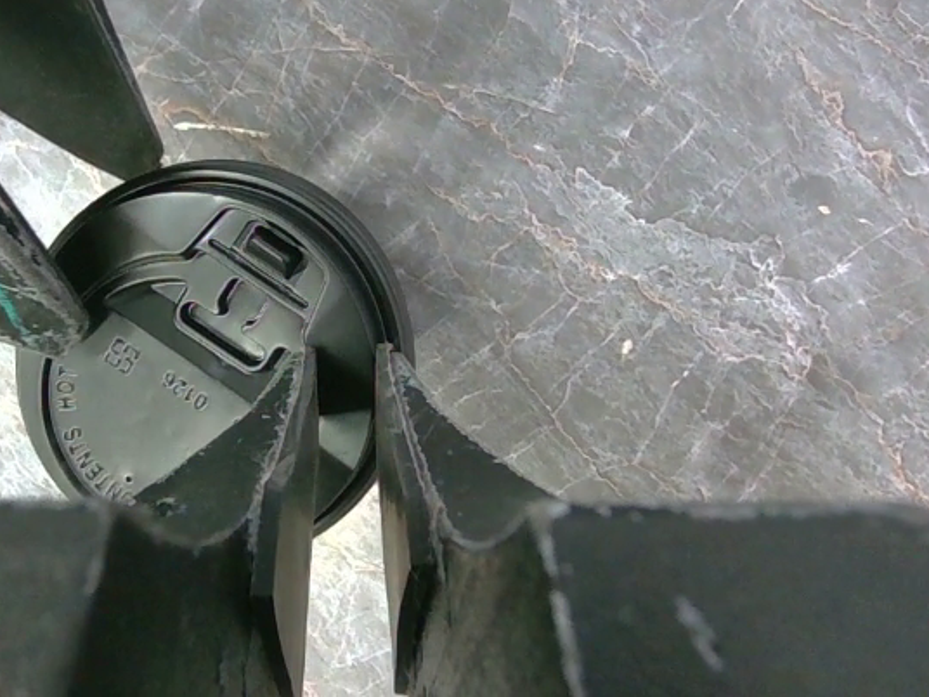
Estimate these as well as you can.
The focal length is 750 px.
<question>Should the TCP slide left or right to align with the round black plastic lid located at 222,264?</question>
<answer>Left, judging by the image.</answer>
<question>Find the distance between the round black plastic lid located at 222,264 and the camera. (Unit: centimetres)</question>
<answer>15.3 cm.</answer>
